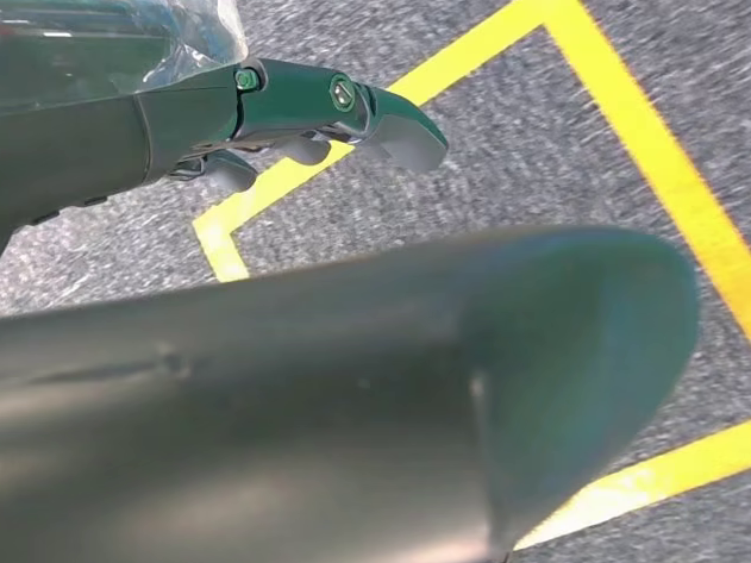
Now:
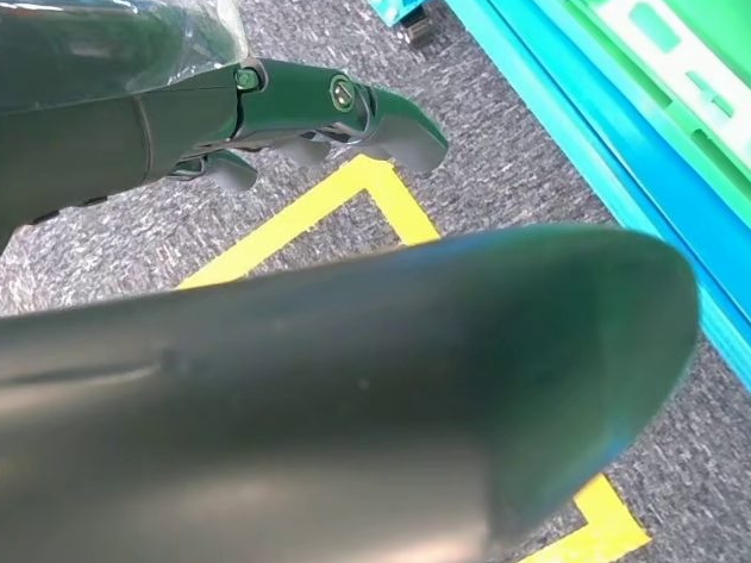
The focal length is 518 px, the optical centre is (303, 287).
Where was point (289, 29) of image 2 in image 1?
out of view
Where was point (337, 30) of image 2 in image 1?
out of view
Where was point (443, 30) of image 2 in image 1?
out of view
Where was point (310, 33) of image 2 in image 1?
out of view
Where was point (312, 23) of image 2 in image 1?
out of view
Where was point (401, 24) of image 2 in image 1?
out of view
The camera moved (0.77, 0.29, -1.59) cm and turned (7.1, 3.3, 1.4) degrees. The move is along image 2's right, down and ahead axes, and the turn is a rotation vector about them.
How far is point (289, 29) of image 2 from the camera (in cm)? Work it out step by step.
Match in image 1: out of view, so can't triangulate
Depth by eye ≈ 60.2 cm
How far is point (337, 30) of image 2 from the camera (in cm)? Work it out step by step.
Match in image 1: out of view, so can't triangulate
Depth by eye ≈ 58.3 cm
